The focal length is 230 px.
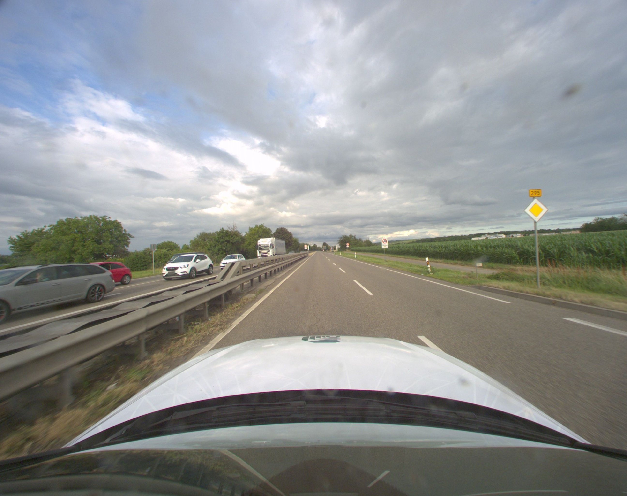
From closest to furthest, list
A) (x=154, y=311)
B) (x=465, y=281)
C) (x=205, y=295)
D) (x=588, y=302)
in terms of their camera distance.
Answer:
(x=154, y=311) < (x=205, y=295) < (x=588, y=302) < (x=465, y=281)

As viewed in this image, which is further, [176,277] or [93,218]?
[93,218]

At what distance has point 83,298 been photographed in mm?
8006

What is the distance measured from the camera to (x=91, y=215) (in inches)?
2152

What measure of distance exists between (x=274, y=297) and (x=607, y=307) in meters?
8.14

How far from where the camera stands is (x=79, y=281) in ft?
25.7

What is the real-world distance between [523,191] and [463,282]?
4.18 m

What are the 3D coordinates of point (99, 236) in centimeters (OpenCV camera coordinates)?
(-5135, -231, 5510)

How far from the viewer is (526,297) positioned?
6.85 meters

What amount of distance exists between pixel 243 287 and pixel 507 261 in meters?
22.8

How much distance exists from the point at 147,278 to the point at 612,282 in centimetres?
2556

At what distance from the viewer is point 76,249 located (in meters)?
50.3

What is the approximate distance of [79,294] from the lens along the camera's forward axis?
308 inches

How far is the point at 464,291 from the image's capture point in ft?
26.7

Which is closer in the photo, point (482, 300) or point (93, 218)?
point (482, 300)

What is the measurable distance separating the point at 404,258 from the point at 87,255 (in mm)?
65993

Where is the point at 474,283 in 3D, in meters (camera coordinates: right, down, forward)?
(6.29, 1.47, 9.44)

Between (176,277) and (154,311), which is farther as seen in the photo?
(176,277)

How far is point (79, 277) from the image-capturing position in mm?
7898

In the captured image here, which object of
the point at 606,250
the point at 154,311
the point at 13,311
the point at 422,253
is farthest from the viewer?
the point at 422,253

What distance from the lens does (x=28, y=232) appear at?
5755 centimetres

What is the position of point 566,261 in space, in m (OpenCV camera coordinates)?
(15.98, 0.97, 15.06)

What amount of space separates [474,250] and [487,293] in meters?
17.4
